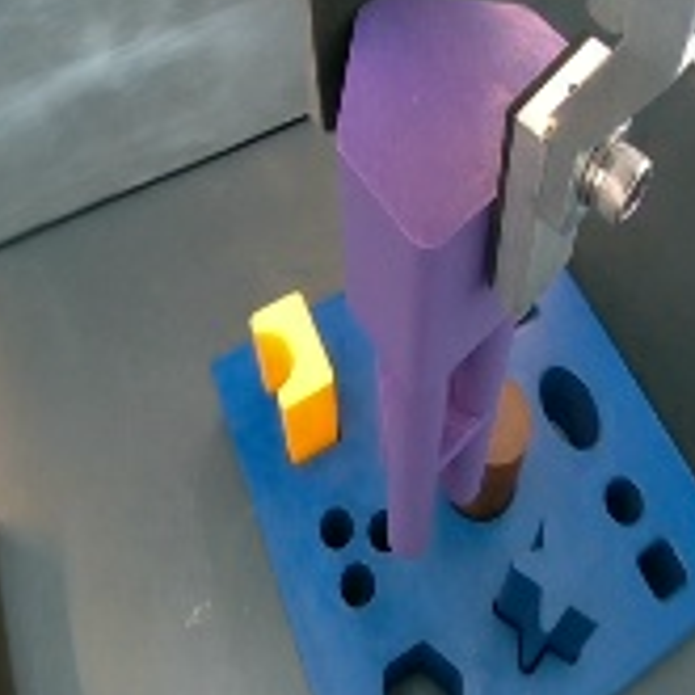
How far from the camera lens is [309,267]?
19.76 inches

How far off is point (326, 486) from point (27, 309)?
0.26 m

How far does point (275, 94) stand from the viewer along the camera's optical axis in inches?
21.84

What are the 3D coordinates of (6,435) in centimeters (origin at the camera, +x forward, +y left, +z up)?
(45.4, 22.5, -4.3)

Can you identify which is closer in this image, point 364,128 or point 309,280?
point 364,128

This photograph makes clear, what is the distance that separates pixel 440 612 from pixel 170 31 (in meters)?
0.39

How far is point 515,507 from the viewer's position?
36.5 centimetres

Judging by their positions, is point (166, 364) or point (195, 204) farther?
point (195, 204)

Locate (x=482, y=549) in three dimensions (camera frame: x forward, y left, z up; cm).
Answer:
(35.7, -7.4, -8.2)

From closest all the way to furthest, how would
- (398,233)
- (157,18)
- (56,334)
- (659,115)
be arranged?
(398,233) < (659,115) < (56,334) < (157,18)

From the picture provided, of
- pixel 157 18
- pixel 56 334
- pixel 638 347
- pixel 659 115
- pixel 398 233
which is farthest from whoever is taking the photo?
pixel 157 18

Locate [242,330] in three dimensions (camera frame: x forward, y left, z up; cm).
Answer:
(48.1, 7.5, 1.0)

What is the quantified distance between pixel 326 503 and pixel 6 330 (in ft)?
0.89

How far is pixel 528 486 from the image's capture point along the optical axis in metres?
0.37

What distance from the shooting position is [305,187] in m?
0.54

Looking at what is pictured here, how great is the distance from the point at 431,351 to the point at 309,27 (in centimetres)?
5.8

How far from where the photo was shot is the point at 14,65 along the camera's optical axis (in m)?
0.50

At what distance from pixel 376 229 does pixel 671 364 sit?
1.192ft

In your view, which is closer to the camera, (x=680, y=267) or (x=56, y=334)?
(x=680, y=267)

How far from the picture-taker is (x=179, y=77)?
53.3 cm

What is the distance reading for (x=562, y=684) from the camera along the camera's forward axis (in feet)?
1.07

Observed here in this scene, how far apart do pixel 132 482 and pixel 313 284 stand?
162 millimetres

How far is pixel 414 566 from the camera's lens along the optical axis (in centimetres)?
35.5
